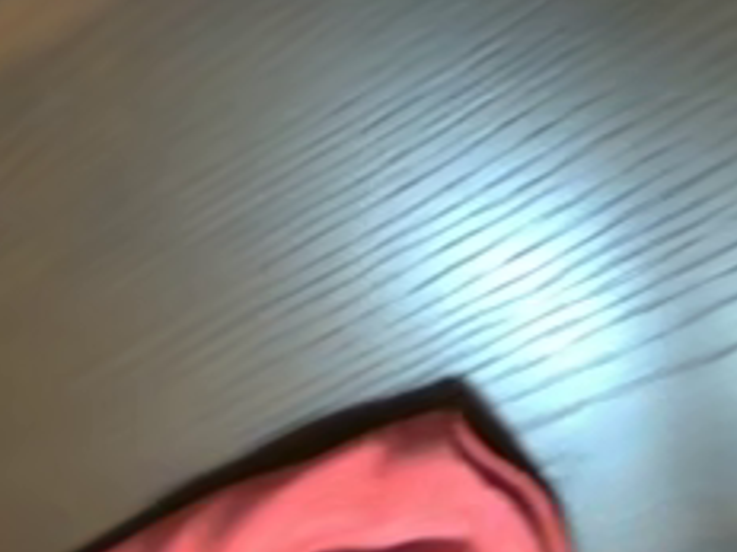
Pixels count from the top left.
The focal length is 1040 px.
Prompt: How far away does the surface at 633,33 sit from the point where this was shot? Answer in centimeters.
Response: Around 23.7 cm.

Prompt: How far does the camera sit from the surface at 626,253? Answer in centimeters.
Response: Around 26.7 cm.

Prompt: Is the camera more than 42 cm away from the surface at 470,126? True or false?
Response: False.

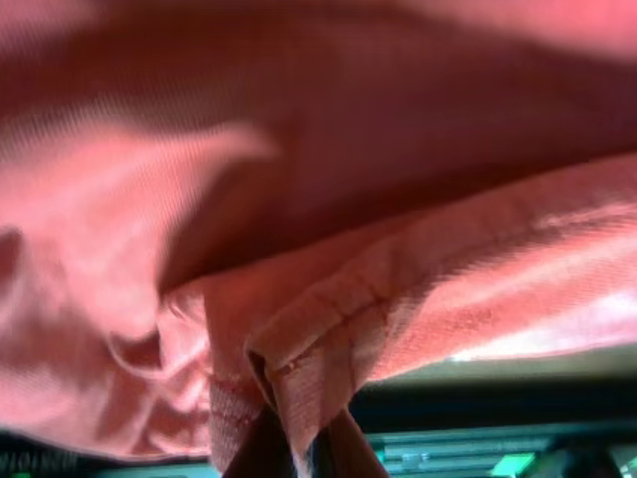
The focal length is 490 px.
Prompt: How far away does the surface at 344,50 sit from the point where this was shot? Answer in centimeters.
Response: Around 9.4 cm.

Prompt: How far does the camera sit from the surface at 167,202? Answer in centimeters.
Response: Around 11.0 cm.

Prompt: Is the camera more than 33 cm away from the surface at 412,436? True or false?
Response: False.

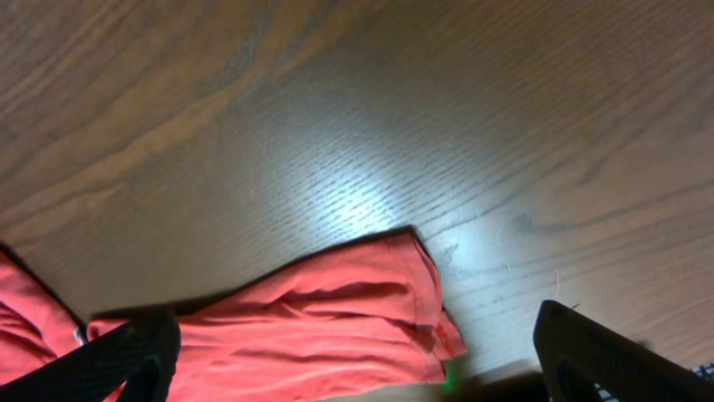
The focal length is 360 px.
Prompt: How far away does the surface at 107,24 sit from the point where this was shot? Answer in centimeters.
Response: Around 21.7 cm.

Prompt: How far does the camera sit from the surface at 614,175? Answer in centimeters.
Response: Around 26.0 cm.

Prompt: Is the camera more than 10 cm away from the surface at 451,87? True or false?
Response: True.

